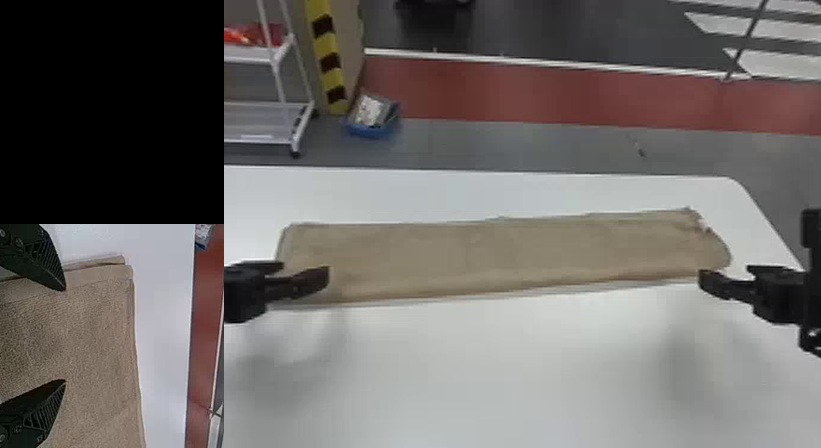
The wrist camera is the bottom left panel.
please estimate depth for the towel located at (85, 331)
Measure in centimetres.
23.4 centimetres
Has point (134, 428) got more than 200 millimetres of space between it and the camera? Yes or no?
Yes
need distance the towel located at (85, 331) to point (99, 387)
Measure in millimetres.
80 millimetres
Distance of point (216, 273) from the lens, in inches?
88.9 inches
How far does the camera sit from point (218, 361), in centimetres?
290.8 centimetres
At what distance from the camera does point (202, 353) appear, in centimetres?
250.1 centimetres
